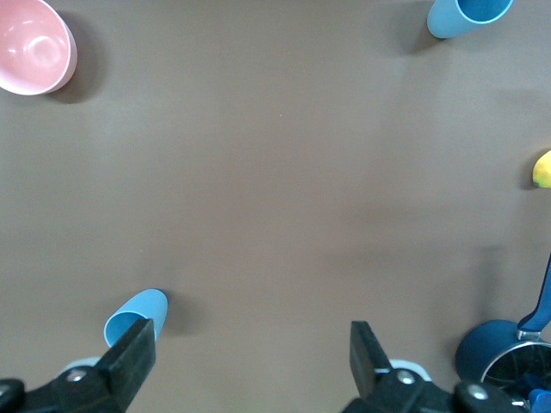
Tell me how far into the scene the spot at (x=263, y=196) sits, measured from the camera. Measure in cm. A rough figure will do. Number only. 57
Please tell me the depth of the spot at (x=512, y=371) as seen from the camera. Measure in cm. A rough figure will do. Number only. 55
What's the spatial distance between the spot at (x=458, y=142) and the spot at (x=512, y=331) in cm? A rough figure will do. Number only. 35
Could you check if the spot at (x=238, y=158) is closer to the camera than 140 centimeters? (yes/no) Yes.
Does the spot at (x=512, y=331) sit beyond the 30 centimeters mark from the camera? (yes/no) Yes.
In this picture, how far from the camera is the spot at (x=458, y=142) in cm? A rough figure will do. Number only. 56
